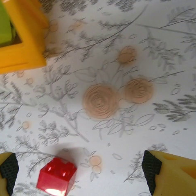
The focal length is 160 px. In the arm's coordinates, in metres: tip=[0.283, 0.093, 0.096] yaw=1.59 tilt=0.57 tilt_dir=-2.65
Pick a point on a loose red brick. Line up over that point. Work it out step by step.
Loose red brick: pixel (56, 182)
Going straight down, the gripper lands at: (100, 135)
Gap right in the image ≈ -0.039 m
Gap up in the image ≈ -0.041 m
Image right, in the arm's axes = (cos(yaw), sin(yaw)) = (cos(1.59), sin(1.59)) = (-0.019, 1.000)
Image up, in the arm's axes = (-sin(yaw), cos(yaw)) = (-1.000, -0.019)
Move = gap right × image right + gap up × image up = -0.039 × (-0.019, 1.000) + (-0.041) × (-1.000, -0.019) = (0.042, -0.038) m
Goal = tip + move = (0.283, 0.093) + (0.042, -0.038) = (0.325, 0.055) m
Length of the move = √(0.042² + (-0.038)²) = 0.057 m
Lined up already (within 0.02 m)? 0.057 ≥ 0.02, so no
